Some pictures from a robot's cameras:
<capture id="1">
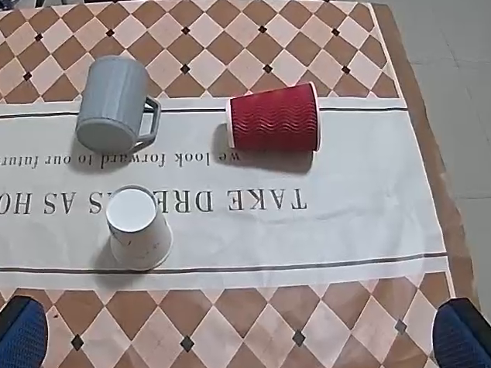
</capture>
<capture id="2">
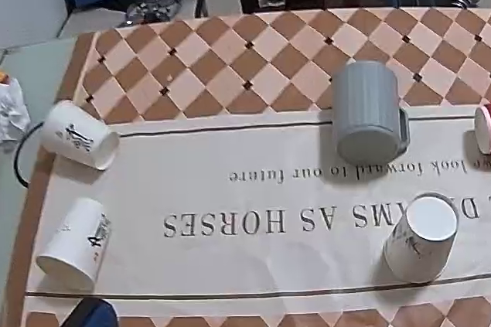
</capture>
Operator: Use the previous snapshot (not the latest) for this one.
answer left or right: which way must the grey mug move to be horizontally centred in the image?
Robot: right
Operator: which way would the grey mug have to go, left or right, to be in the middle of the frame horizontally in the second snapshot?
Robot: left
